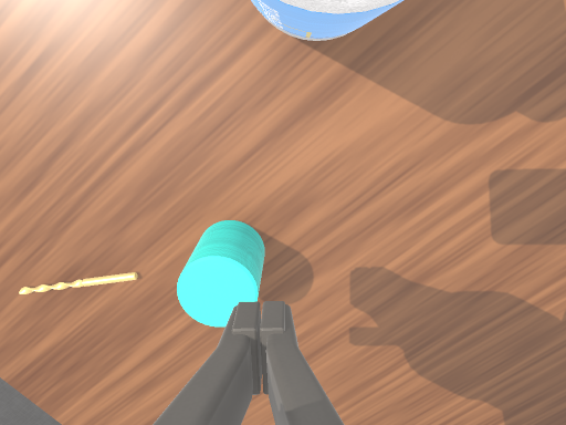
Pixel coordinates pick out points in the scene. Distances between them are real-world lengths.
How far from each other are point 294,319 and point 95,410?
13.1cm

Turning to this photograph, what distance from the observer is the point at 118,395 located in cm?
22.8

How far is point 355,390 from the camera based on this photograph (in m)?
0.22

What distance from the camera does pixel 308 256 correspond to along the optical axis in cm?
19.5

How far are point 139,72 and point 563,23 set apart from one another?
17.1 cm

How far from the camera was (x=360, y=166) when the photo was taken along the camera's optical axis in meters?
0.18

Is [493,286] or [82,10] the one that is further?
[493,286]

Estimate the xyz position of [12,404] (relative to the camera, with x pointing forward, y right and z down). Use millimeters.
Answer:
(1114, -747, 530)

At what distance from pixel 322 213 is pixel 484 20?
10.2 centimetres

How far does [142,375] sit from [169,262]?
73mm

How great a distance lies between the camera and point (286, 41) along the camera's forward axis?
6.43 inches

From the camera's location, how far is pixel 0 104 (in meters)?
0.17

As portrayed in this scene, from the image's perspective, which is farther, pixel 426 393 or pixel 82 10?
pixel 426 393

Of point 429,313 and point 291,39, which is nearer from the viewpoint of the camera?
point 291,39

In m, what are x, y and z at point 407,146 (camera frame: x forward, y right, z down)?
(0.176, 0.054, -0.029)

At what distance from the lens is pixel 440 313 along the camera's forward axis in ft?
0.67

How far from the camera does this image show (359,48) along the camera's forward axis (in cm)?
16.3

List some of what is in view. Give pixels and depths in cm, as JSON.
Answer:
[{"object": "cylinder", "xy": [221, 272], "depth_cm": 15.4}]
